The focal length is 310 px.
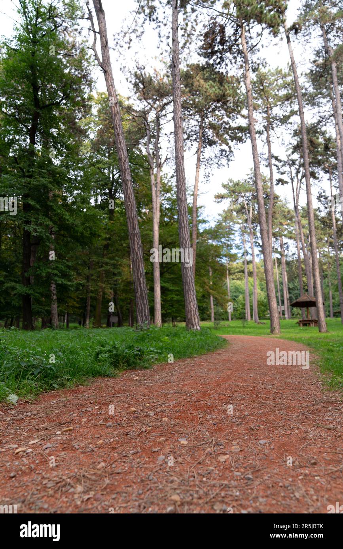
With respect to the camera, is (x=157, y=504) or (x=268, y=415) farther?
(x=268, y=415)

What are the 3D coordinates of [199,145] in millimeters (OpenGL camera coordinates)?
(1923, 8747, -20953)

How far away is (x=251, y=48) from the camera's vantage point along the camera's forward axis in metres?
16.1

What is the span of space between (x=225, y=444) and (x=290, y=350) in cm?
704

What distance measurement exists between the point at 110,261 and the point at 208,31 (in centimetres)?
1418

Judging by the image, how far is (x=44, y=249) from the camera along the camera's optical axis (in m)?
17.1

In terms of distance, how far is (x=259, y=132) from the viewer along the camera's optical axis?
23.9 metres

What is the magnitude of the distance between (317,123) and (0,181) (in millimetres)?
21407

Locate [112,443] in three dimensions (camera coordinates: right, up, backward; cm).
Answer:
(-51, -146, -269)

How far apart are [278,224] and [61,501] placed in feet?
136

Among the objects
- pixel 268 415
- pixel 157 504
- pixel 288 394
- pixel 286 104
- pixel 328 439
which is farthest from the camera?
pixel 286 104

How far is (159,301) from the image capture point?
18.2 m

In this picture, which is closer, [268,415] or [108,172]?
[268,415]

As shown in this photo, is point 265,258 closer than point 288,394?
No

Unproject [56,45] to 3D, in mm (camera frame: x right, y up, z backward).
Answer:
(-5519, 11028, -14930)

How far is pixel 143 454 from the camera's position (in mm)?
2471

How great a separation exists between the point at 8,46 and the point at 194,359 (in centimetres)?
1699

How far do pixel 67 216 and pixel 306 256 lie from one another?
2865 centimetres

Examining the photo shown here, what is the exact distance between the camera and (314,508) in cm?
176

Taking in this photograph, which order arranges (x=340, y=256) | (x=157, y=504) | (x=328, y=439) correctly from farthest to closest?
(x=340, y=256) > (x=328, y=439) > (x=157, y=504)

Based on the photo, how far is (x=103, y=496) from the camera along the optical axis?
1.89m

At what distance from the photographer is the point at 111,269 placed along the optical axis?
21.8 m
